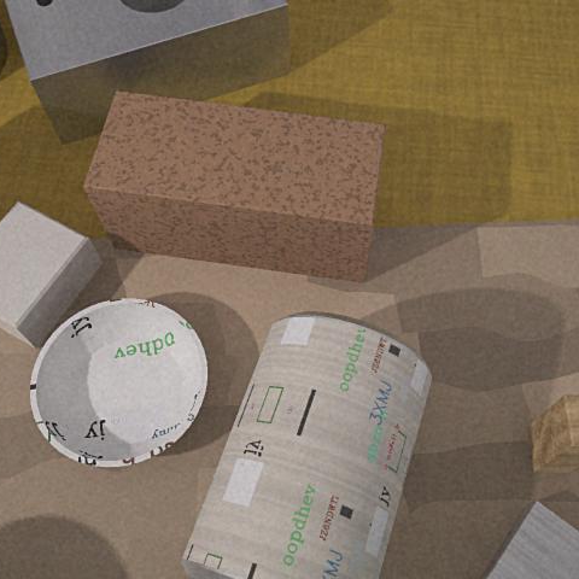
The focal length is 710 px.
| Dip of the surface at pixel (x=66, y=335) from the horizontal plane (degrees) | 67 |
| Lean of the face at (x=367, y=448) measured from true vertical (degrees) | 60 |
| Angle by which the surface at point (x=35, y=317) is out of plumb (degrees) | 0 |
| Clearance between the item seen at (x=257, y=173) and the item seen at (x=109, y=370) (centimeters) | 3.5 |
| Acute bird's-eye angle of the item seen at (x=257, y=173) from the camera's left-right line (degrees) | 9 |
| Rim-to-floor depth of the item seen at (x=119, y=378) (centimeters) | 1.8 |
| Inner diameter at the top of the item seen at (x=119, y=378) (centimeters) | 7.5 |
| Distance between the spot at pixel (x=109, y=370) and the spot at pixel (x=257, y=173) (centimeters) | 12.0 |
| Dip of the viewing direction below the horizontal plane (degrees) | 64 |
